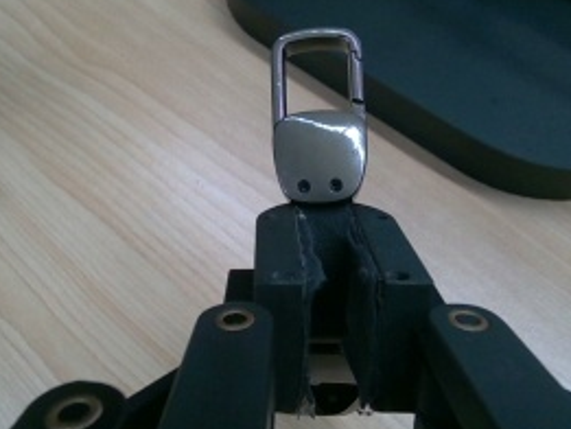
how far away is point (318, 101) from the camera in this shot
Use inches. Close to 11 in.
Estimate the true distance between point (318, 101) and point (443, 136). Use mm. My estimate is 75 mm.
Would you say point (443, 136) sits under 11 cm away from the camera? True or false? false
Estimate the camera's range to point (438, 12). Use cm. Maybe 30 cm.
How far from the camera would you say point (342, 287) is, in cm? Estimated at 9 cm.
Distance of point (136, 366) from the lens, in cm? That's 22 cm.
